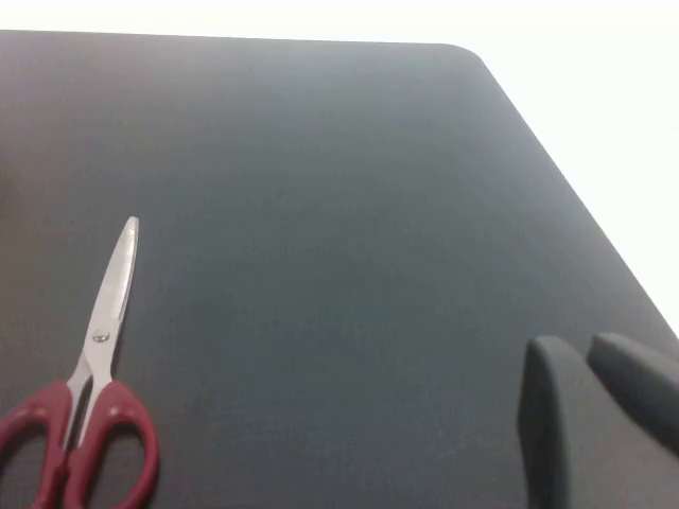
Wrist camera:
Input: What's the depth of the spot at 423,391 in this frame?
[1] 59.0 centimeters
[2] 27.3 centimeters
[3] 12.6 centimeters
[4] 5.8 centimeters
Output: [2]
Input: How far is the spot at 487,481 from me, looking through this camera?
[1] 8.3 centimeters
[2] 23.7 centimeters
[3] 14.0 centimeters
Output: [2]
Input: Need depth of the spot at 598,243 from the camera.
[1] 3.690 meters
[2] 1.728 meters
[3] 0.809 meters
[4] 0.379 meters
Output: [4]
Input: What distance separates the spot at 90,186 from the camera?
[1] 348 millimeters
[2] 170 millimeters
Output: [1]
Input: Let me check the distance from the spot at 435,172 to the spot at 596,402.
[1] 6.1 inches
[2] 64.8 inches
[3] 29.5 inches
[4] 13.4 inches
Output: [4]
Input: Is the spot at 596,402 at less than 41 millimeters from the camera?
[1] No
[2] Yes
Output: [1]
